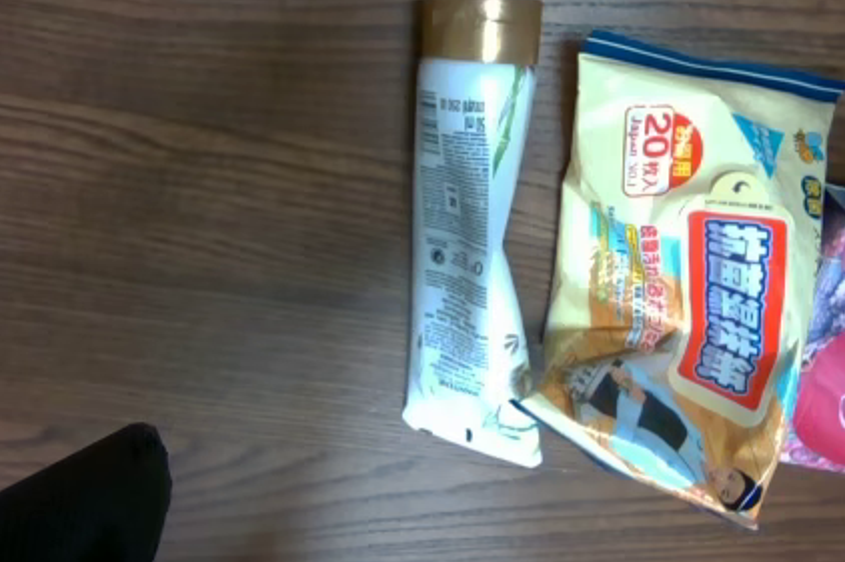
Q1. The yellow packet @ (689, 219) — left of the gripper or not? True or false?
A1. False

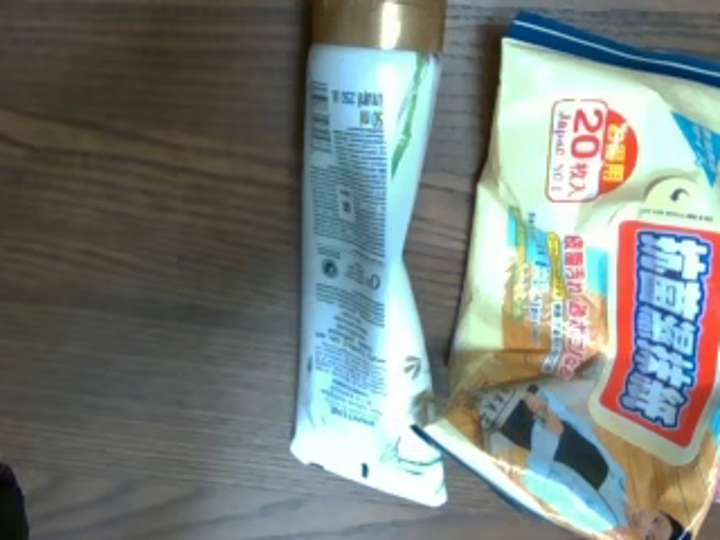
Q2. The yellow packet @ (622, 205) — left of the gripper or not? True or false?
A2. False

